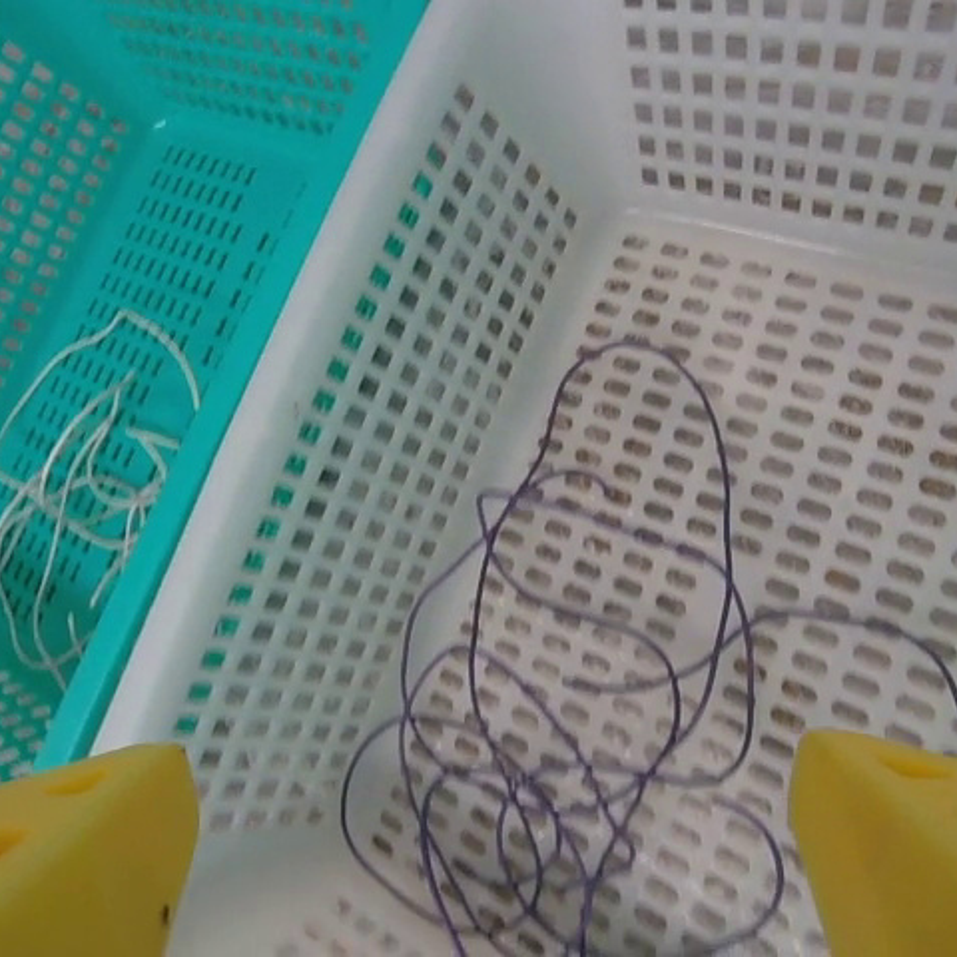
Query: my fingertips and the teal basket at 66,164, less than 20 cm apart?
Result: no
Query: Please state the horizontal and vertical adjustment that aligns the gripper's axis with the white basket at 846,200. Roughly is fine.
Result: Move the gripper 12 cm to the right and 5 cm up.
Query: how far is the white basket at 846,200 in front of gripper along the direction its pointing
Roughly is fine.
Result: Close to 20 cm.
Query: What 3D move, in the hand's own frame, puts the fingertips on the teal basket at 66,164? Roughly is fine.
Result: The hand-frame displacement from the fingertips to the teal basket at 66,164 is 21 cm to the left, 5 cm up and 36 cm forward.
